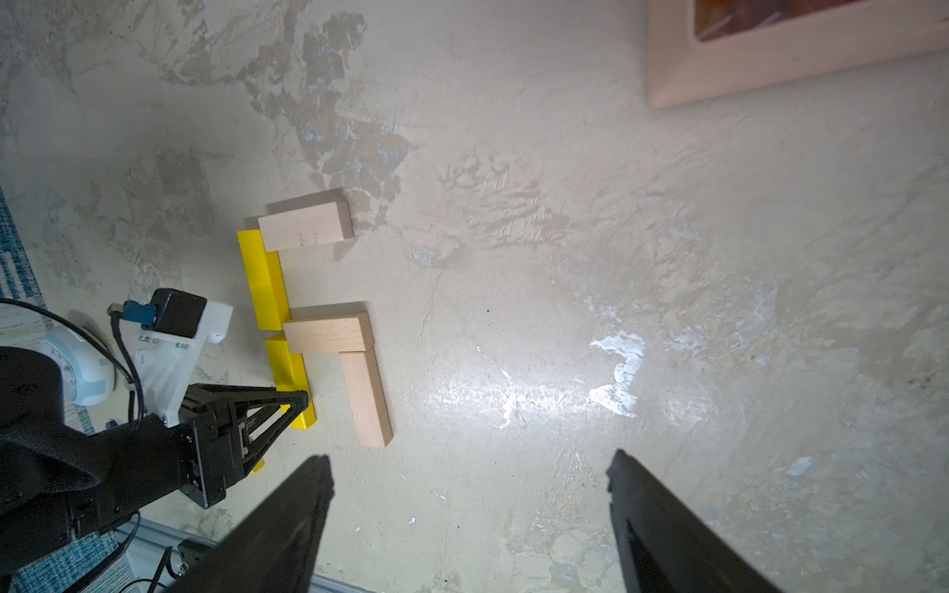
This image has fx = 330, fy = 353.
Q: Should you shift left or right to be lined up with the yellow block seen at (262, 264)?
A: left
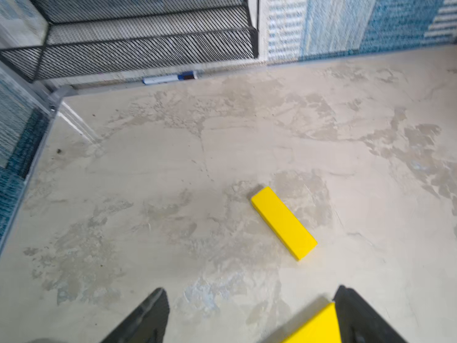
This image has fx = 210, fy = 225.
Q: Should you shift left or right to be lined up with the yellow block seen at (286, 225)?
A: right
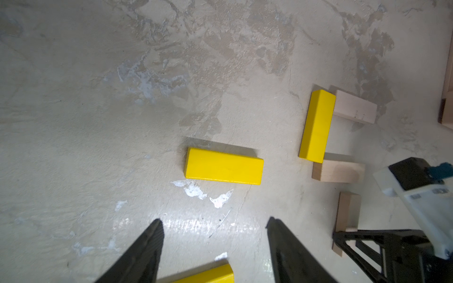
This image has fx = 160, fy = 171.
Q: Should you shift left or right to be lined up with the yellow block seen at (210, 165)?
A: left
